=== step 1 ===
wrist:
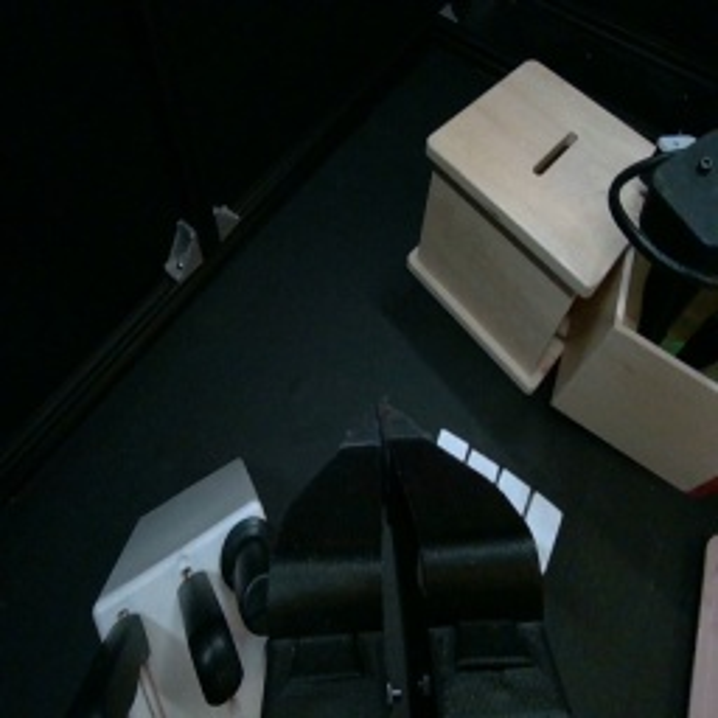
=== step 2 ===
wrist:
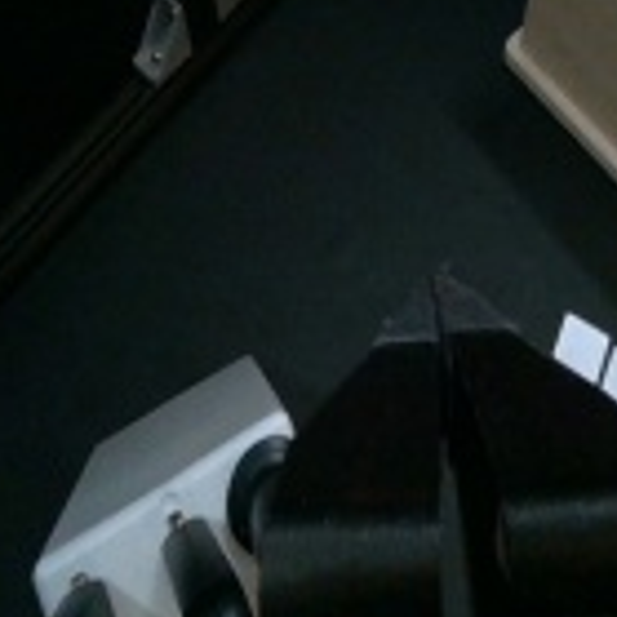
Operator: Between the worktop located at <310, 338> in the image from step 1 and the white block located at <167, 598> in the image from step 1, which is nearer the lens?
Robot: the white block
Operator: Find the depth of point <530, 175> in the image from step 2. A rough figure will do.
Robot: 365mm
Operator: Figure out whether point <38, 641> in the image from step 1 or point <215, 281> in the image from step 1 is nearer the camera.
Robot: point <38, 641> in the image from step 1
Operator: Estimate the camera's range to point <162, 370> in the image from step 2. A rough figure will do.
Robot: 343mm
